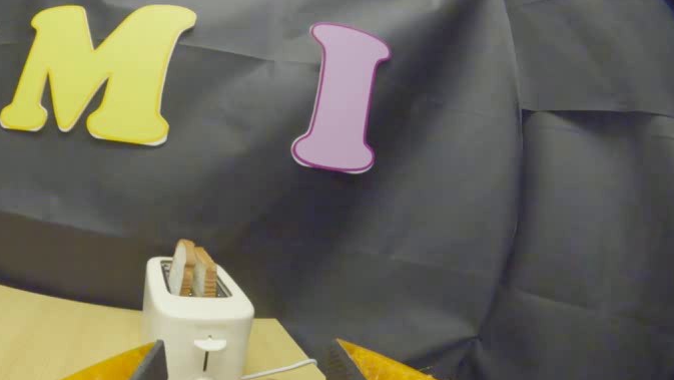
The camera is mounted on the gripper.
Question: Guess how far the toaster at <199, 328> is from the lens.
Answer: 0.279 metres

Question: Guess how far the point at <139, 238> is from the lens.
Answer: 0.454 metres

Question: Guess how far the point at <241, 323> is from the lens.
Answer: 0.309 metres

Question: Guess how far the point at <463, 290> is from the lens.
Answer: 0.623 metres

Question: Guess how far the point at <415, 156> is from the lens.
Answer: 0.628 metres

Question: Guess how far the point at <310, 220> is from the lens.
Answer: 0.565 metres

